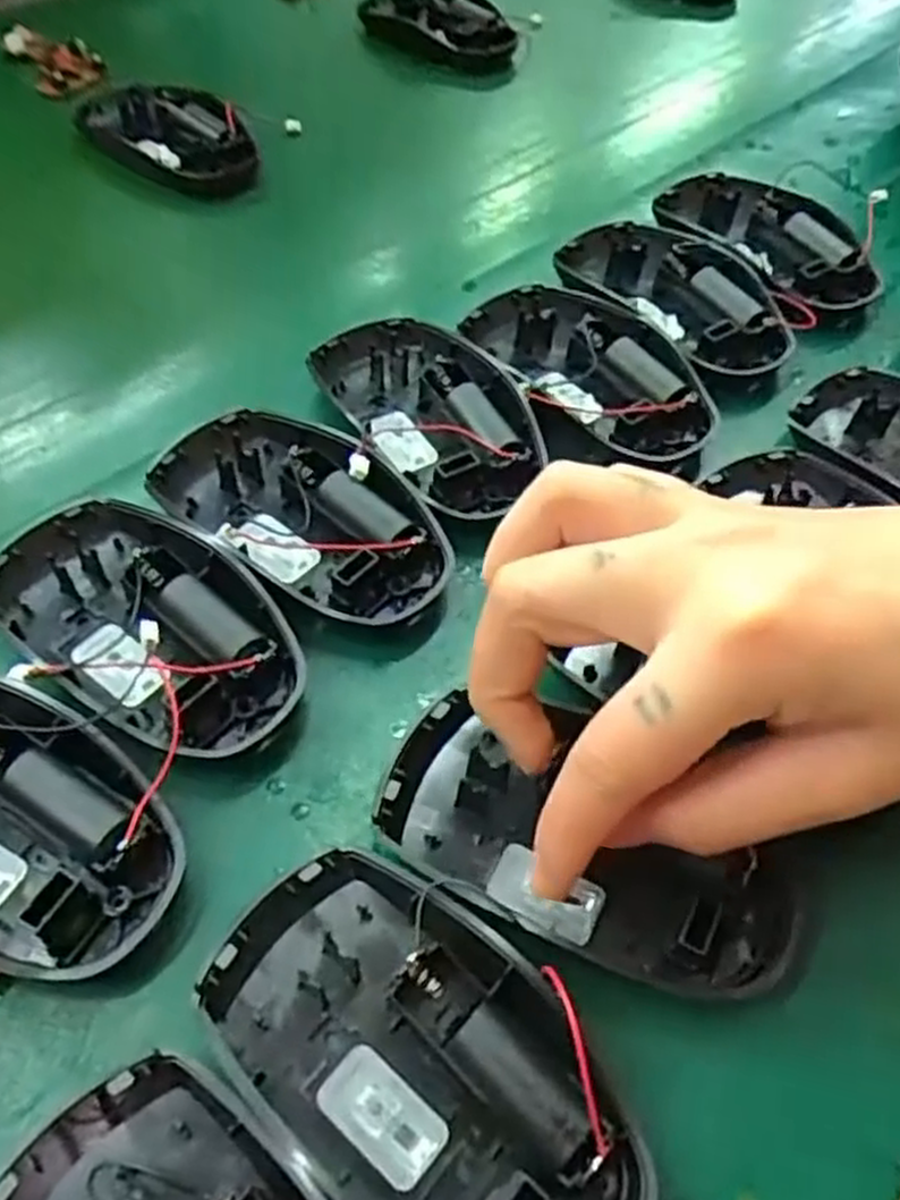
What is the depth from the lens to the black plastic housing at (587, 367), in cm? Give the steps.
Edge pixels: (533, 284), (670, 472)
Actual size across the line of sight: about 8.6 cm
Size in the image = sqrt((670 - 533)^2 + (472 - 284)^2) = 233 px
Focal length: about 900 px
Distance = focal length * actual size / size in the image = 900 * 8.6 / 233 = 33.2 cm
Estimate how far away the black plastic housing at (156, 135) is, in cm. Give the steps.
Edge pixels: (81, 103), (258, 178)
Actual size across the line of sight: about 9.2 cm
Size in the image = sqrt((258 - 81)^2 + (178 - 103)^2) = 192 px
Distance = focal length * actual size / size in the image = 900 * 9.2 / 192 = 43.1 cm
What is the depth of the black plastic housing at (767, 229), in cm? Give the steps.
Edge pixels: (681, 179), (882, 292)
Actual size across the line of sight: about 9.9 cm
Size in the image = sqrt((882 - 681)^2 + (292 - 179)^2) = 231 px
Distance = focal length * actual size / size in the image = 900 * 9.9 / 231 = 38.6 cm
